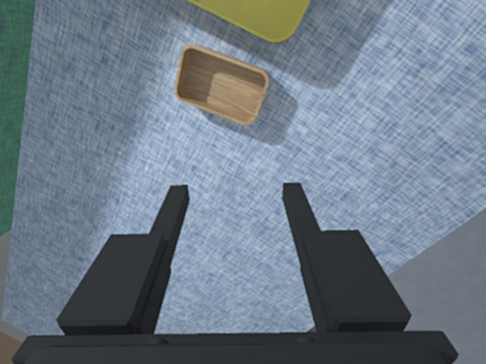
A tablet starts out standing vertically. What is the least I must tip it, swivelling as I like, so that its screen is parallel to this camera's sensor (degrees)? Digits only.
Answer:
60
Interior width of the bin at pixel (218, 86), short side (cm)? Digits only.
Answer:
7.6
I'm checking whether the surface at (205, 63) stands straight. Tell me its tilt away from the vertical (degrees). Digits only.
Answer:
90
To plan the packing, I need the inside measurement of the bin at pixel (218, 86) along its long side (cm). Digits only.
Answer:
12.7
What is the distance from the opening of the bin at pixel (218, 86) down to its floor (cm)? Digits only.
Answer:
3.0
